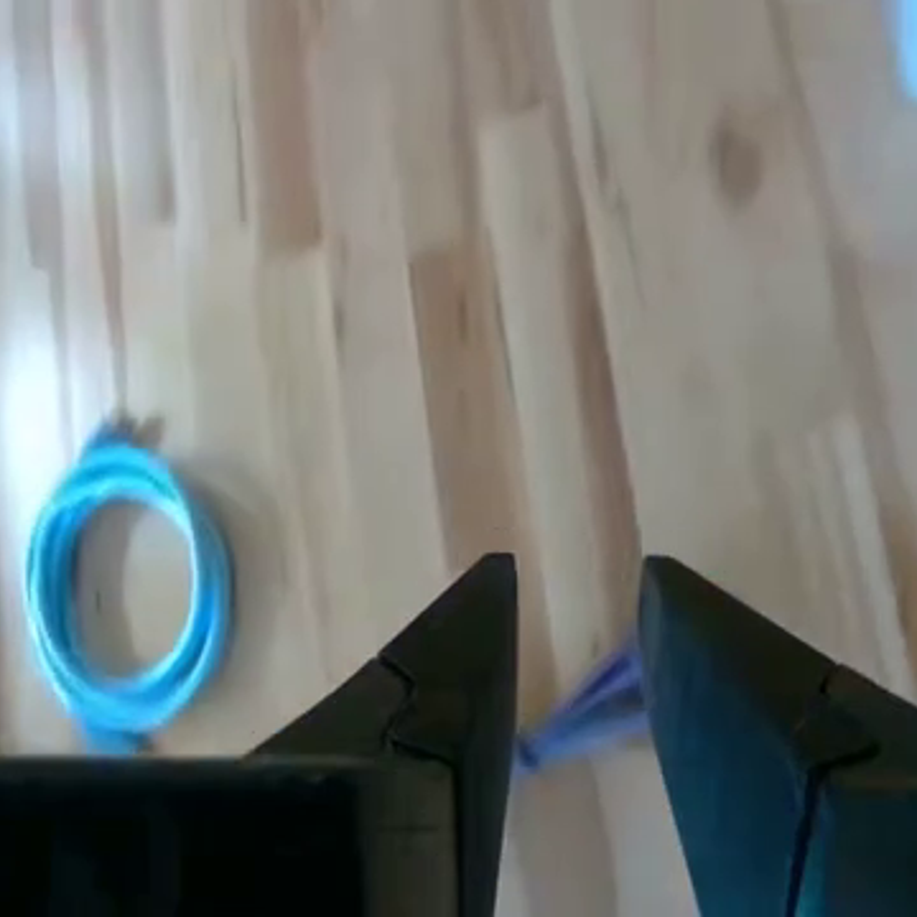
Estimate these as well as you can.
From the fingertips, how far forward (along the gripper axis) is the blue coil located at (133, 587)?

~11.4 inches

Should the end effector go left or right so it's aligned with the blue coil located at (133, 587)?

Left

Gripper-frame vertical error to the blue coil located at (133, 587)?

Down: 6.1 inches

